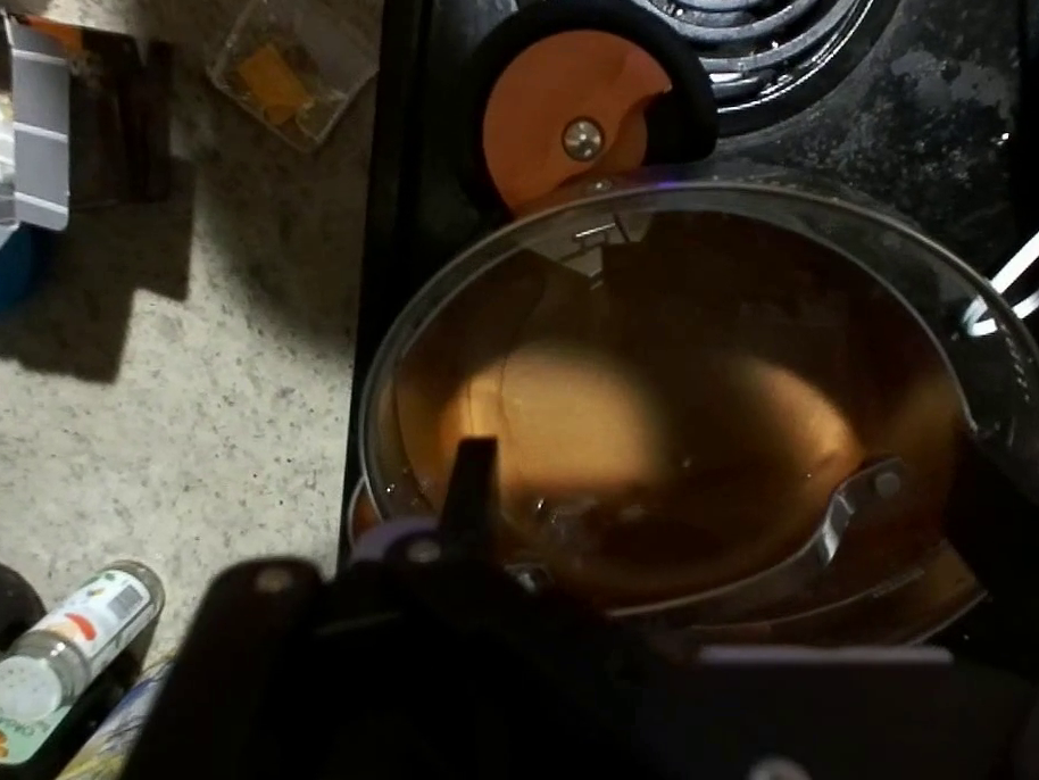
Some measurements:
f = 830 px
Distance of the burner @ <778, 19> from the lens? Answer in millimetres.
377 millimetres

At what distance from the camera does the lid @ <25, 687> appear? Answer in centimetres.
44.3 centimetres

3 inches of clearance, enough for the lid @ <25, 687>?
Yep

